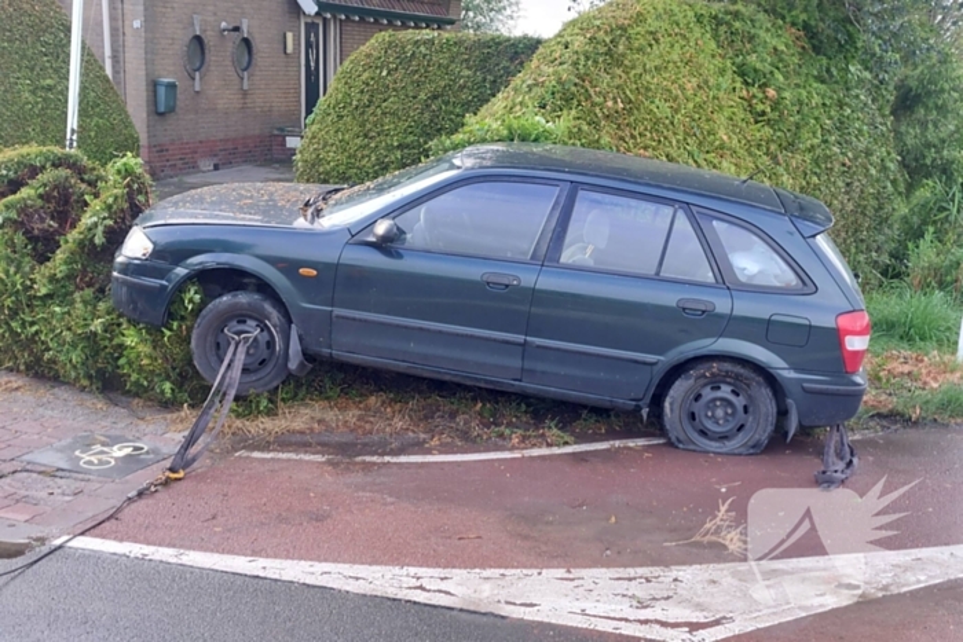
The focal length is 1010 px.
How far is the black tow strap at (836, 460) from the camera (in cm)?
587.9
